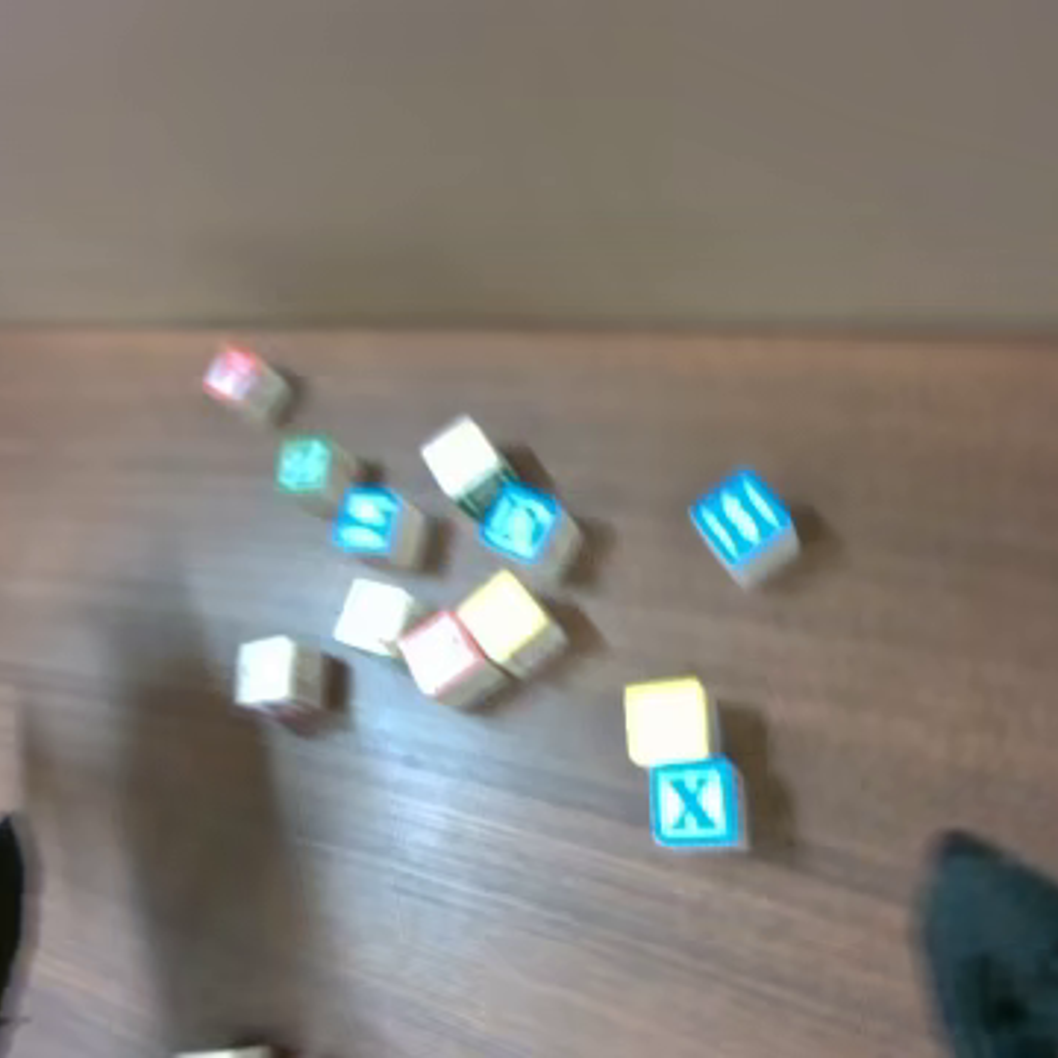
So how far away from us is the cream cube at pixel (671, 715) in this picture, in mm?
About 366 millimeters.
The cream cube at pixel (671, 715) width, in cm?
About 3.3 centimeters.
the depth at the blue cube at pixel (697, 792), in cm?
About 35.1 centimeters.
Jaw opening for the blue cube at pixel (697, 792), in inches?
About 1.3 inches.
